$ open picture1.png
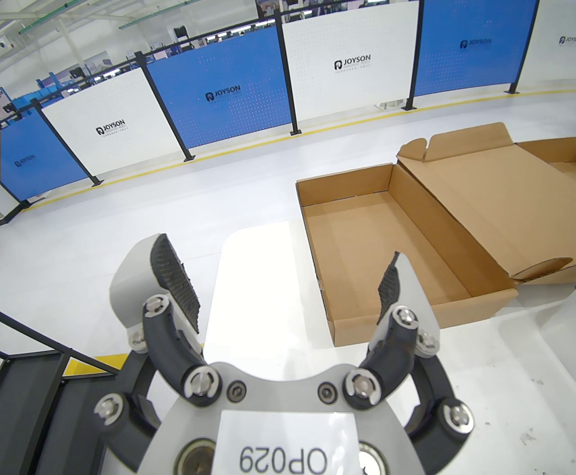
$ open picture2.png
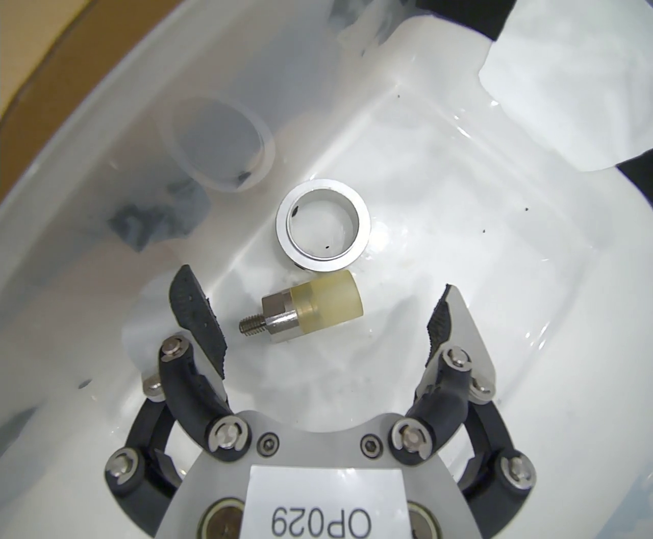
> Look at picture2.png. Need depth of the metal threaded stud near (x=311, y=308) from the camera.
0.12 m
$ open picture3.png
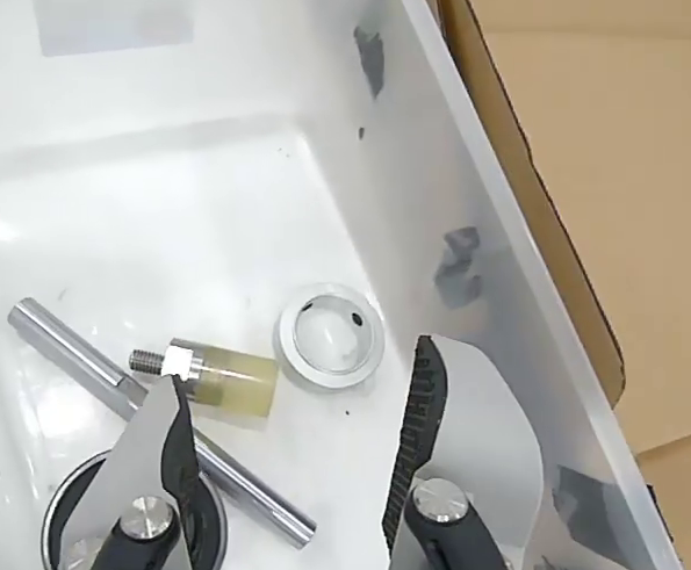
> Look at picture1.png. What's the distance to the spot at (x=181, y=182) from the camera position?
2.27 m
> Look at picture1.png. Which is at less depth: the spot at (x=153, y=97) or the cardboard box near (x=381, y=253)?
the cardboard box near (x=381, y=253)
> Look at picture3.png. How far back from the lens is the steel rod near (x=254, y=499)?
0.22 m
